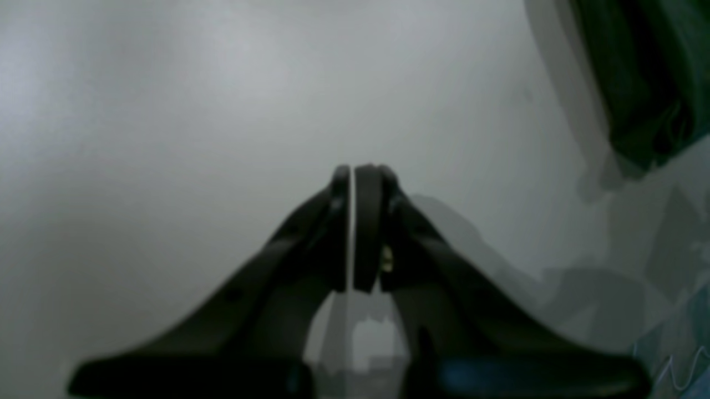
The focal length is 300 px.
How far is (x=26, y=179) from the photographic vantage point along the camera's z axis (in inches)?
5.14

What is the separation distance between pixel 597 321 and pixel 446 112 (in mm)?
138

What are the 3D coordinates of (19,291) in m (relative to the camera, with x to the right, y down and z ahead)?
(-0.154, 0.040, 0.132)

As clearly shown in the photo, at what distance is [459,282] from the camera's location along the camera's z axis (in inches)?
2.53

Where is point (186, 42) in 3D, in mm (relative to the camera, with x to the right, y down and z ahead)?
(-79, -73, 136)

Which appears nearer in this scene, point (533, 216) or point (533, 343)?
point (533, 343)

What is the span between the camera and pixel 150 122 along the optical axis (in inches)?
5.30

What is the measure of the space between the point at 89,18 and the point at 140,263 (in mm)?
112

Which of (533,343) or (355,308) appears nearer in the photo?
(533,343)

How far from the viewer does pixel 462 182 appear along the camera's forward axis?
0.483 ft

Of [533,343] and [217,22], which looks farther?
[217,22]

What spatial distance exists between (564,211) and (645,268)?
6.1 cm

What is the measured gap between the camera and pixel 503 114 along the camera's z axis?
0.485ft

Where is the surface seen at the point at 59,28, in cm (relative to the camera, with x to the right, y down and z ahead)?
(-13.4, -7.8, 13.1)

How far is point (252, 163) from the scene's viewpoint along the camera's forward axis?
0.455ft

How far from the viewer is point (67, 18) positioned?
13.1 cm

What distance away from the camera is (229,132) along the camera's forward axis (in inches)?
5.42

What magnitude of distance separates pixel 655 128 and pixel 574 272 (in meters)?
0.082

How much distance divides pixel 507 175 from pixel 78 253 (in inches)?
8.02

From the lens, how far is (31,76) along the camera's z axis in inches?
5.10

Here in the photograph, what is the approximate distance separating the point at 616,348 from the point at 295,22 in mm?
239
